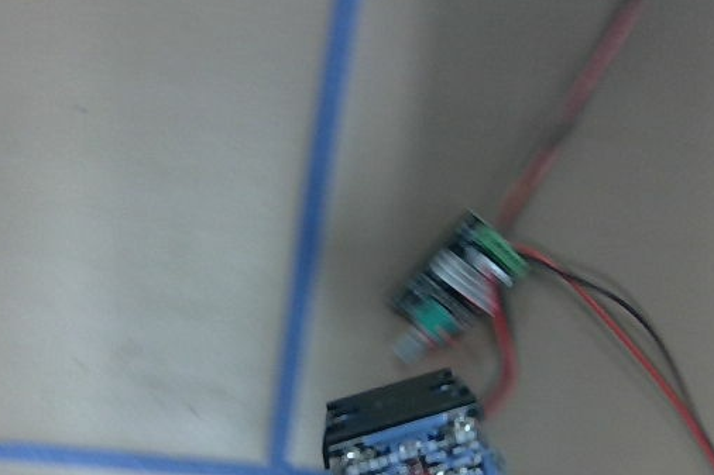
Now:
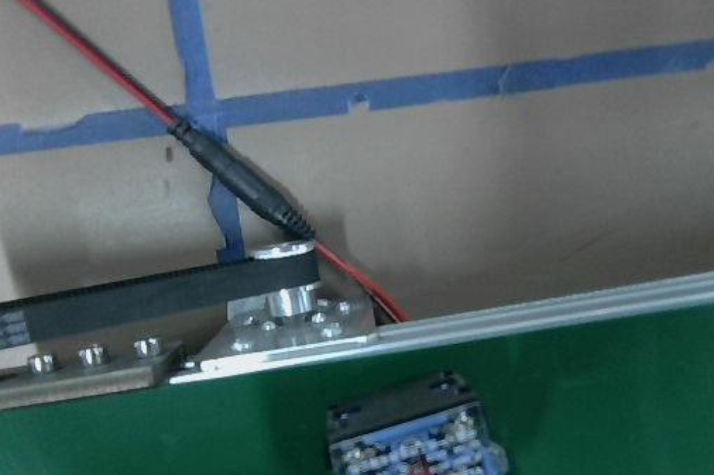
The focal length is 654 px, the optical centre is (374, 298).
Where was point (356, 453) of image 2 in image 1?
moved
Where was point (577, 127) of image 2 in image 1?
out of view
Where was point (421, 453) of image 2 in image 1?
moved
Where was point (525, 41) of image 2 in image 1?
out of view
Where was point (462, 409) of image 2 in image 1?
moved
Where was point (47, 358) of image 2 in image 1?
out of view
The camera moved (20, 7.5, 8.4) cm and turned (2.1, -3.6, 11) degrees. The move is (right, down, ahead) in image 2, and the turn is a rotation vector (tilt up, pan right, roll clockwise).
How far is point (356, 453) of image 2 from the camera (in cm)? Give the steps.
Match in image 1: it moved, so can't triangulate
Depth ~ 14.5 cm
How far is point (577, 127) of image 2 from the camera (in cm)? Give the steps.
Match in image 1: out of view, so can't triangulate
Depth ~ 23.5 cm
